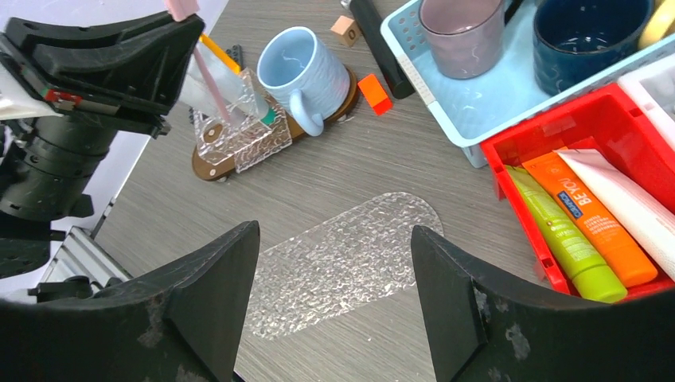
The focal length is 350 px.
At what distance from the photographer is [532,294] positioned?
72 millimetres

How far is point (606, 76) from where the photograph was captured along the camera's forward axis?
0.290m

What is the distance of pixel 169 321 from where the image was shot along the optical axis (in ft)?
0.243

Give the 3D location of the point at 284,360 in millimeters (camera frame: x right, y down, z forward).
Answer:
(-68, 207, 423)

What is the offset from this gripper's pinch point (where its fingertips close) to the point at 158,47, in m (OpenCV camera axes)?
(-0.139, -0.131, 0.119)

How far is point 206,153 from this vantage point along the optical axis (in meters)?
0.451

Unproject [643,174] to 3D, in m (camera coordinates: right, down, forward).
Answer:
(0.259, -0.015, 0.290)

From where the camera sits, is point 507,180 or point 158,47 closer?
point 158,47

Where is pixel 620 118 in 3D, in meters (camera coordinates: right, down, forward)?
(0.240, -0.062, 0.291)

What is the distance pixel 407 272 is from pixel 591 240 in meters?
0.177

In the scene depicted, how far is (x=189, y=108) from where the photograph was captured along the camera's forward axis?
2.178 ft

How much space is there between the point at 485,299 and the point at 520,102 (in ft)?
1.278

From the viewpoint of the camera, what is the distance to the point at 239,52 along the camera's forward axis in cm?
66.1

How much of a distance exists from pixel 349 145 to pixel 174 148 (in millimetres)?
373

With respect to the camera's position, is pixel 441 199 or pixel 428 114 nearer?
pixel 441 199

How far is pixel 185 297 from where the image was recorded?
81 millimetres

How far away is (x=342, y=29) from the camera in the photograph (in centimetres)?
52.3

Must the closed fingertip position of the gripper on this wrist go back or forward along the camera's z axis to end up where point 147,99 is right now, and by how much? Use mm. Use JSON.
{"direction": "forward", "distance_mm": 126}

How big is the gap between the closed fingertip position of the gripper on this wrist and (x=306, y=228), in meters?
0.325

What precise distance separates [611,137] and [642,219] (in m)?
0.087

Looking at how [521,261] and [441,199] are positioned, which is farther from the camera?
[441,199]

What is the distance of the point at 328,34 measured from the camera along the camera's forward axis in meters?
0.576

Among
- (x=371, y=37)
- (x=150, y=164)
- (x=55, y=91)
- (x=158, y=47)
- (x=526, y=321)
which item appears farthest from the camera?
(x=150, y=164)

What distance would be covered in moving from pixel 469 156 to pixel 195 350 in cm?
34.0

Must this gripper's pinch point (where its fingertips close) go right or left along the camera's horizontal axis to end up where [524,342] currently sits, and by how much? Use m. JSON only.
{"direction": "right", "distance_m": 0.035}

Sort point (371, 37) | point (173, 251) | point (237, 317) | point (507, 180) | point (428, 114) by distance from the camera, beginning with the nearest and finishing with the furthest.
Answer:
point (237, 317) → point (507, 180) → point (428, 114) → point (371, 37) → point (173, 251)

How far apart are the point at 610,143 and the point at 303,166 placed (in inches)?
14.18
